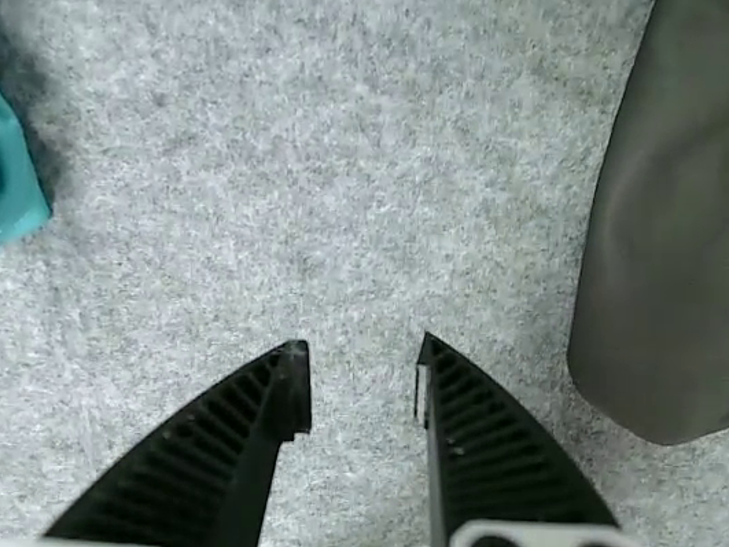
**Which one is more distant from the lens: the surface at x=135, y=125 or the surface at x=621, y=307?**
surface at x=621, y=307

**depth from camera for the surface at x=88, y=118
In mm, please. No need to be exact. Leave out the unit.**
192

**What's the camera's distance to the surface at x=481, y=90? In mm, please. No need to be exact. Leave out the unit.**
194

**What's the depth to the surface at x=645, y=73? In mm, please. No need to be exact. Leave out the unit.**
194

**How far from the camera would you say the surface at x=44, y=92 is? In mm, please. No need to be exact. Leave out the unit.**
188

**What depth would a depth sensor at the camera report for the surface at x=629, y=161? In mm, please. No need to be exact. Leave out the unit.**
206

